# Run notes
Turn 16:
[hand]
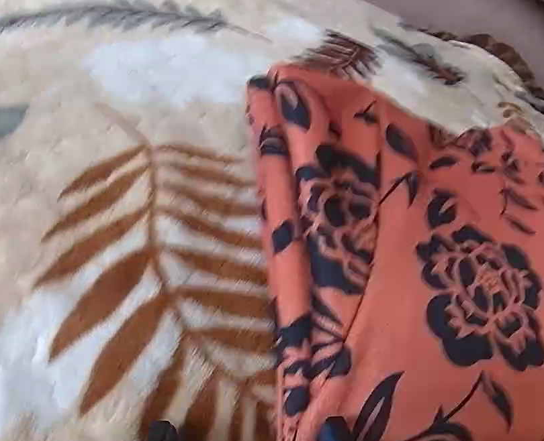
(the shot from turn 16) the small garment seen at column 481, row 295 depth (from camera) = 15.0 centimetres.
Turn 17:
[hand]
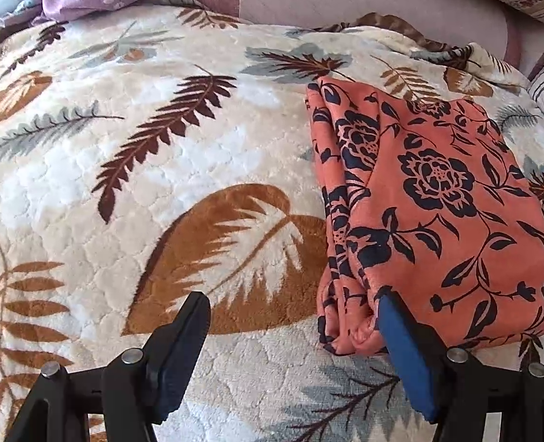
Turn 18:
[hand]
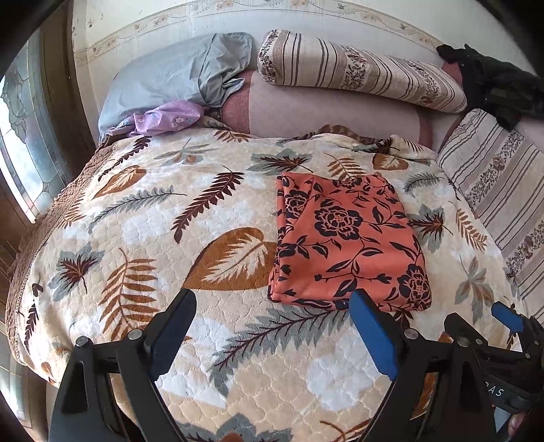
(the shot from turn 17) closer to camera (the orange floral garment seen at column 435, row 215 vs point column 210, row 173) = The orange floral garment seen at column 435, row 215.
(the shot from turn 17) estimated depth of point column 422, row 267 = 15.2 centimetres.
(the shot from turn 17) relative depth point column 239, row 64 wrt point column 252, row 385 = 18.8 centimetres.
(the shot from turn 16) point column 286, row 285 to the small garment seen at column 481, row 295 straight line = 8.0 centimetres.
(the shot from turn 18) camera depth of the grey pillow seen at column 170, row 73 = 50.7 centimetres.
